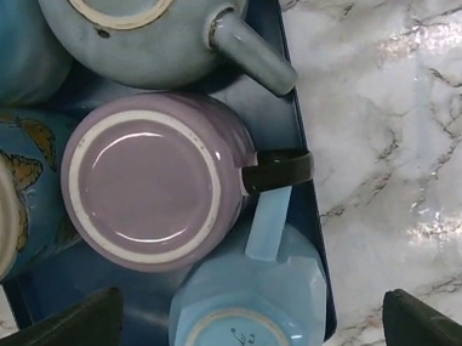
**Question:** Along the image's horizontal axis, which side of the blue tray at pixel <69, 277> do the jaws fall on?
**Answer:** Right.

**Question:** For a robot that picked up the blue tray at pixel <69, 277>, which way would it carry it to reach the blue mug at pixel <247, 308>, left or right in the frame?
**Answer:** Right.

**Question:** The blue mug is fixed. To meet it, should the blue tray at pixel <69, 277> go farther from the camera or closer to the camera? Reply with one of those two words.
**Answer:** Closer.

